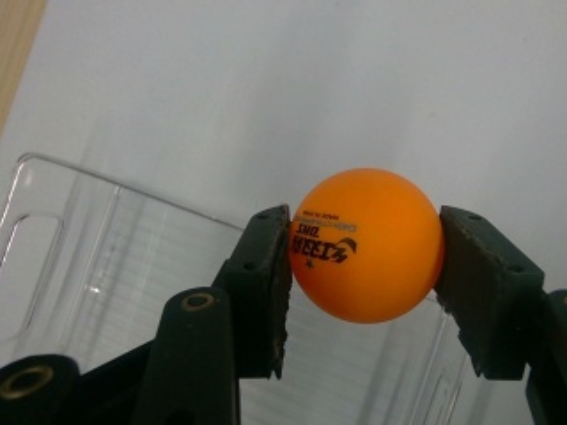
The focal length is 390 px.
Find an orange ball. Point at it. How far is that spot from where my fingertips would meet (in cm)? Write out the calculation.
Where the fingertips would meet: pixel (364, 238), depth ≈ 11.4 cm
Orange ball: pixel (365, 245), depth ≈ 7.5 cm
Ahead = object depth − fingertip depth = 7.5 − 11.4 = -3.9 cm
Right of the fingertips ≈ -0.3 cm
Down from the fingertips ≈ -0.1 cm
Distance = √(ahead² + right² + down²) = √((-3.9)² + (-0.3)² + (-0.1)²) = 3.9 cm
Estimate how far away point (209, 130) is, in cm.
28.2
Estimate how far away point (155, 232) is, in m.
0.282
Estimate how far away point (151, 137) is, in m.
0.292
